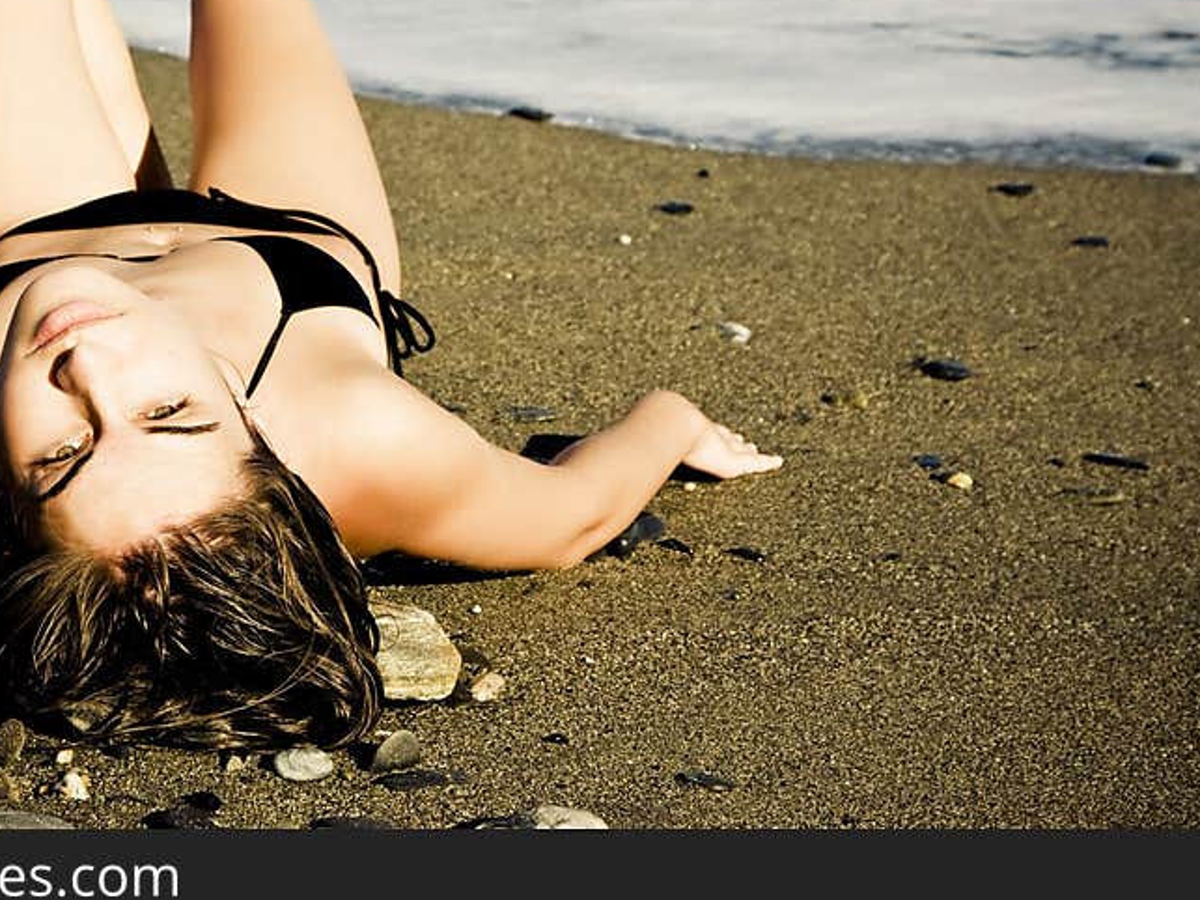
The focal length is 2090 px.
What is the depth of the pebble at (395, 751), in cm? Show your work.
Opposite edges: (373, 751), (422, 751)
Actual size ≈ 7.9 cm
Apparent size = 422 - 373 = 49 px
Depth = focal length · actual size / apparent size = 2090 · 7.9 / 49 = 337.0 cm
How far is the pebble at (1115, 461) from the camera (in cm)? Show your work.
Opposite edges: (1081, 456), (1150, 467)
Actual size ≈ 15.2 cm
Apparent size = √((1150 - 1081)² + (467 - 456)²) = 70 px
Depth = focal length · actual size / apparent size = 2090 · 15.2 / 70 = 453.8 cm
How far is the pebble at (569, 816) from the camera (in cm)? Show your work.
Opposite edges: (530, 819), (604, 819)
Actual size ≈ 11.1 cm
Apparent size = 604 - 530 = 74 px
Depth = focal length · actual size / apparent size = 2090 · 11.1 / 74 = 313.5 cm
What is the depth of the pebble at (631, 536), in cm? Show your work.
Opposite edges: (615, 558), (660, 516)
Actual size ≈ 12.3 cm
Apparent size = √((660 - 615)² + (558 - 516)²) = 62 px
Depth = focal length · actual size / apparent size = 2090 · 12.3 / 62 = 414.6 cm
